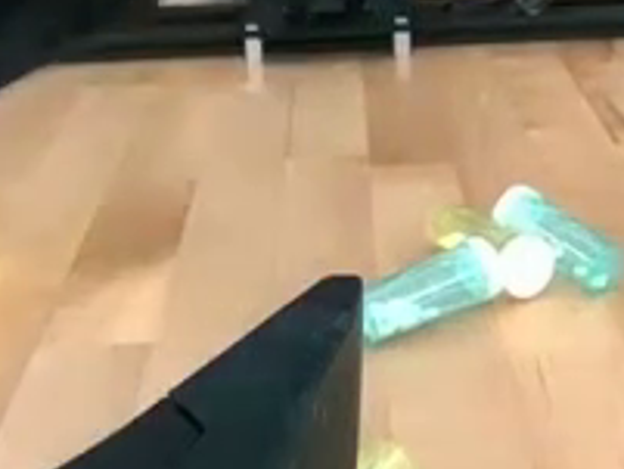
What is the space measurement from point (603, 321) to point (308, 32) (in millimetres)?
426

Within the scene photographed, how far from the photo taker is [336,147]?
2.080 feet

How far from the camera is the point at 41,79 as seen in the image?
789mm

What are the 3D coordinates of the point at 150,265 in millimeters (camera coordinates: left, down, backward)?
(79, 14, -516)

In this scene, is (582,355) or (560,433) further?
(582,355)

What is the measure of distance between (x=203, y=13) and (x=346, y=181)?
0.31 meters

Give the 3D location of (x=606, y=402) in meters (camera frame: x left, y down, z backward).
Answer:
(-0.117, 0.066, -0.392)

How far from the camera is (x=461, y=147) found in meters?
0.62

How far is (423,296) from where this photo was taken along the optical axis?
434 mm

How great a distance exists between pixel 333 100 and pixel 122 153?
154 mm

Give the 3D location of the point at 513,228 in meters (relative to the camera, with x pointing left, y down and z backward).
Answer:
(-0.097, -0.003, -0.472)

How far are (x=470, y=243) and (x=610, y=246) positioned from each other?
6.8cm

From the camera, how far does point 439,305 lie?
1.427 ft

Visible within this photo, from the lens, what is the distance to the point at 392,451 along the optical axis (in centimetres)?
37.1

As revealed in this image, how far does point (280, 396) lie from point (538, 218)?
41.7 centimetres

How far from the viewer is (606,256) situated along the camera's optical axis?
0.46m

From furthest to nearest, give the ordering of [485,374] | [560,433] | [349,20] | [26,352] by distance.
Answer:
[349,20]
[26,352]
[485,374]
[560,433]

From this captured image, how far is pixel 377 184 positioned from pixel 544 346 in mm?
180

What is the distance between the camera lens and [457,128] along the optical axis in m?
0.65

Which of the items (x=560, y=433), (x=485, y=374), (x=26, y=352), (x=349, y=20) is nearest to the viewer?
(x=560, y=433)

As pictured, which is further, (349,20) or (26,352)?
(349,20)

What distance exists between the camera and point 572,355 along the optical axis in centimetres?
42.0
